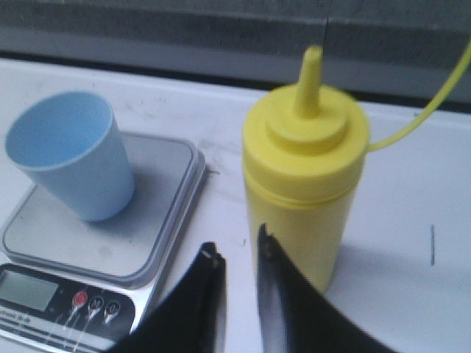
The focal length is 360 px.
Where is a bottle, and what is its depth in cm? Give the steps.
Position in the image: (306, 132)
Opposite edges: (242, 147), (357, 181)
Span in pixels = √((357 − 242)² + (181 − 147)²) = 120 px
Physical span ≈ 5.5 cm
Distance from the camera = focal length × physical span / span in pixels = 360 × 5.5 / 120 = 16.5 cm
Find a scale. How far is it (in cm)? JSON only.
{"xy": [81, 282], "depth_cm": 28.6}
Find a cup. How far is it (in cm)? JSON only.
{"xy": [64, 143], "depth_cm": 28.7}
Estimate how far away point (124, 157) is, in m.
0.284
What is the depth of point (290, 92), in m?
0.178
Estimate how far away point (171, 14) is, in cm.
39.3
